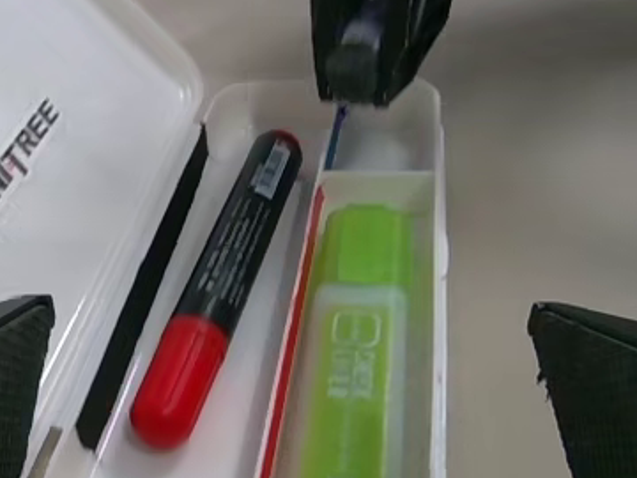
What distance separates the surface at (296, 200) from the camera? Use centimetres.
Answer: Roughly 24.0 cm from the viewpoint.
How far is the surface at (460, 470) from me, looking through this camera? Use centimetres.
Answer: It's about 16.0 cm away.
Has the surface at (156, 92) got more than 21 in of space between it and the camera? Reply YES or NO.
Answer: NO
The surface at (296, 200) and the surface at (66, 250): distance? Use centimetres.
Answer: About 8.4 cm apart.
